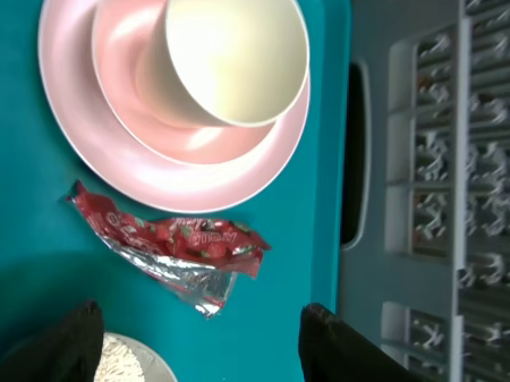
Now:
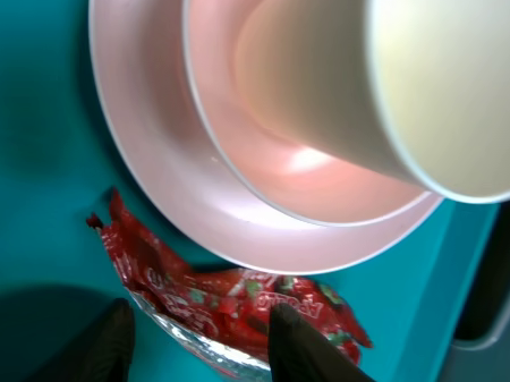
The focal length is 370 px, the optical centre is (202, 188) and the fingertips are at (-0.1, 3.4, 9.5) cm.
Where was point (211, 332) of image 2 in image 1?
[158, 253]
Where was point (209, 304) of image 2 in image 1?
[149, 230]
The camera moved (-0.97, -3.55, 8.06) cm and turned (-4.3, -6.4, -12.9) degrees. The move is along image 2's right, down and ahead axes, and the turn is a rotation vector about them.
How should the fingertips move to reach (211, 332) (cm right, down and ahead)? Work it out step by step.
Same point in image 1: (158, 253)
Lens distortion: small
With the camera's turn undone = (158, 253) rotated by (4.3, 6.4, 12.9) degrees = (189, 218)
Disparity in y = 218 - 332 = -114 px
Pixels from centre = 218 - 188 = 30 px
Depth = (focal length * move down - pixels from centre * move ahead) / disparity = (370 * (-3.55) - 30 * 8.06) / (-114) = (-1313.5 - 241.8) / (-114) = -1555.3 / (-114) = 13.6 cm
Right of the camera = (x - centre x) * depth / focal length = (211 - 202) * 13.6 / 370 = 0.3 cm
Down from the camera = (y - centre y) * depth / focal length = (332 - 188) * 13.6 / 370 = 5.3 cm
From the fingertips = (right, down, depth) - fingertips = (0.3, 5.3, 13.6) - (-0.1, 3.4, 9.5) = (0.4, 1.9, 4.1) cm
If I closed now, would that point be between the fingertips? no
